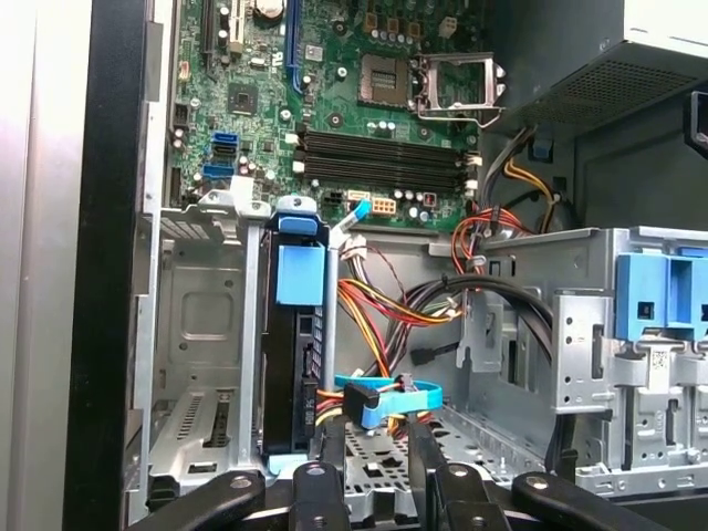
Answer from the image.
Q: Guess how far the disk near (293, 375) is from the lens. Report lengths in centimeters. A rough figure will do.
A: I'd say 20cm.
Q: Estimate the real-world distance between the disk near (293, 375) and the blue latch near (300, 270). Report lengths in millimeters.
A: Close to 48mm.
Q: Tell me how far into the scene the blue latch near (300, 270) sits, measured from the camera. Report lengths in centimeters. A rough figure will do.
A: Its depth is about 19cm.
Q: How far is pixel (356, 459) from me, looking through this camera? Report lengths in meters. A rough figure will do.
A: It's about 0.25m away.
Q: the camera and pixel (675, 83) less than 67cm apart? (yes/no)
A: Yes
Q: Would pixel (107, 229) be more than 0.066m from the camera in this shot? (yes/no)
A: Yes
